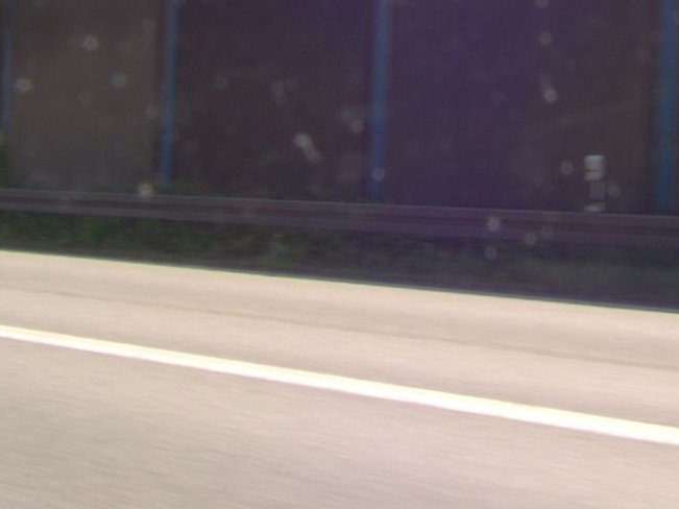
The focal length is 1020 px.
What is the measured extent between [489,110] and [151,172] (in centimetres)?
604

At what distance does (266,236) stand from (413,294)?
13.1 feet

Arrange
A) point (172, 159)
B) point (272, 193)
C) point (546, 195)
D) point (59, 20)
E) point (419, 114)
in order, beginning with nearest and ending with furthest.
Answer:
point (546, 195) → point (419, 114) → point (272, 193) → point (172, 159) → point (59, 20)

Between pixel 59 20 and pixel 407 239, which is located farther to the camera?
pixel 59 20

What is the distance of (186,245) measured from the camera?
14.1 metres

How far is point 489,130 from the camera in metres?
12.4

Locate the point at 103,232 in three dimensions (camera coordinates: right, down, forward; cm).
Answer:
(-334, -34, 1528)

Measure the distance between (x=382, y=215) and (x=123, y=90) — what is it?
642 centimetres

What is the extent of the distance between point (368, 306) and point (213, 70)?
6985 millimetres

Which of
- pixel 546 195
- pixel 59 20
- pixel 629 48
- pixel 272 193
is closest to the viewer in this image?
pixel 629 48

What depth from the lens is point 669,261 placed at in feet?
33.4

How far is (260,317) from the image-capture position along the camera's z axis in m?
8.93

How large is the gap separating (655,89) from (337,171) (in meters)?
4.56

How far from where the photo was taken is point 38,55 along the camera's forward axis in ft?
58.2

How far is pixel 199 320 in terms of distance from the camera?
28.9 feet

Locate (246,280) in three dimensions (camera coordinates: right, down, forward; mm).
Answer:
(-971, 249, 11297)

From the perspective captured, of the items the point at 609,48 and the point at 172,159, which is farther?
the point at 172,159

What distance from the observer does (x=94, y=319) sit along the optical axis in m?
8.99

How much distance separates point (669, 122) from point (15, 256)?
8375mm

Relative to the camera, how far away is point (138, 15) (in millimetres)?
16226

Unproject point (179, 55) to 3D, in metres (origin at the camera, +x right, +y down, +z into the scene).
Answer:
(-2.39, -2.89, 15.64)

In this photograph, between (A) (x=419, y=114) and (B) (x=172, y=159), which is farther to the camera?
(B) (x=172, y=159)

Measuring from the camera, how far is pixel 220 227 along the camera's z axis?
46.1 feet
